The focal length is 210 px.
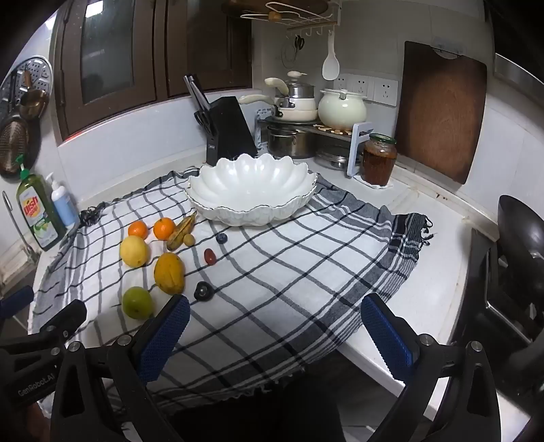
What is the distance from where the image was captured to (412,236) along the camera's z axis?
37.9 cm

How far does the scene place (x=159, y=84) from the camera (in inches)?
19.66

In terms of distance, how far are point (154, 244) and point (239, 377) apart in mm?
288

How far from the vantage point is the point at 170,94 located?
54.9 centimetres

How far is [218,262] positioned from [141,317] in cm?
15.5

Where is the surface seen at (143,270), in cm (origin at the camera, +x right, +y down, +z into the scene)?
(-23.5, 6.5, 31.7)

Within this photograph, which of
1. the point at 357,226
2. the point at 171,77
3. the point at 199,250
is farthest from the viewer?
the point at 171,77

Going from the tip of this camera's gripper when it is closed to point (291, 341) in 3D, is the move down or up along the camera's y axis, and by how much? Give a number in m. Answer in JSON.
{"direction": "down", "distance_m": 0.105}

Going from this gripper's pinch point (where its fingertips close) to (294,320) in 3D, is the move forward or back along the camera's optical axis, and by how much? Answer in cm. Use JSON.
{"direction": "forward", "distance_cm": 13.7}

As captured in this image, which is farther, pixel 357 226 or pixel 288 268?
pixel 357 226

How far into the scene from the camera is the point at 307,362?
0.236 metres

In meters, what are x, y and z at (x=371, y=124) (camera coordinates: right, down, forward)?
(0.304, -0.343, 0.548)

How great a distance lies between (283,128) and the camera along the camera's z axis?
658mm

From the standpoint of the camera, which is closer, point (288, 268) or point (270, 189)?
point (288, 268)

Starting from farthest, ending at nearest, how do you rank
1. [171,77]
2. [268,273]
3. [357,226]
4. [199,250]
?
[171,77], [357,226], [199,250], [268,273]

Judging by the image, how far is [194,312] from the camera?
26.2cm

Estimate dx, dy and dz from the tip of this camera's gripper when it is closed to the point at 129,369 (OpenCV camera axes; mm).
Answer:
(-49, 8, -84)

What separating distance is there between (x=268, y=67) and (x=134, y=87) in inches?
20.24

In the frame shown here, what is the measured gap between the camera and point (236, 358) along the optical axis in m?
0.228

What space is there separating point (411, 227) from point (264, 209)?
328 mm

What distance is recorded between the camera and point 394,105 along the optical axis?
0.498 meters

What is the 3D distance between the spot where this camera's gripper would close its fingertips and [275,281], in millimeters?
182

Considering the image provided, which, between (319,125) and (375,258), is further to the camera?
(319,125)

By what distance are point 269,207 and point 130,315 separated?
0.272m

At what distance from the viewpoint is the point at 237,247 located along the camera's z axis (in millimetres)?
366

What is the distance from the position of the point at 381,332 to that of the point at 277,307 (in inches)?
8.37

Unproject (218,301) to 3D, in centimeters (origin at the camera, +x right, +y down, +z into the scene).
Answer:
(-8.0, 9.6, 27.9)
